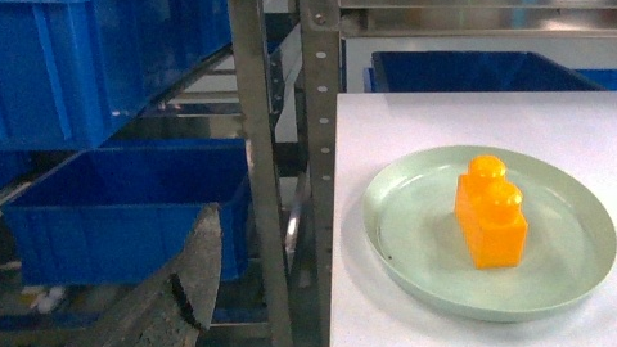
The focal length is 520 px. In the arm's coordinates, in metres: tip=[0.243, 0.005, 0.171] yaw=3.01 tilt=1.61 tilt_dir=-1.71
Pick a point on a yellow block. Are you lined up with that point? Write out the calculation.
Yellow block: pixel (492, 213)
Going straight down, the gripper lands: below the picture
Error right in the picture ≈ 0.064 m
Error up in the picture ≈ 0.196 m
Picture right, in the arm's axes = (cos(yaw), sin(yaw)) = (cos(3.01), sin(3.01)) = (-0.991, 0.131)
Picture up, in the arm's axes = (-sin(yaw), cos(yaw)) = (-0.131, -0.991)
Move = error right · picture right + error up · picture up = 0.064 · (-0.991, 0.131) + 0.196 · (-0.131, -0.991) = (-0.089, -0.186) m
New position = tip + move = (0.243, 0.005) + (-0.089, -0.186) = (0.154, -0.181) m
Length of the move = √((-0.089)² + (-0.186)²) = 0.206 m
Lined up (within 0.02 m)? 0.206 ≥ 0.02, so no
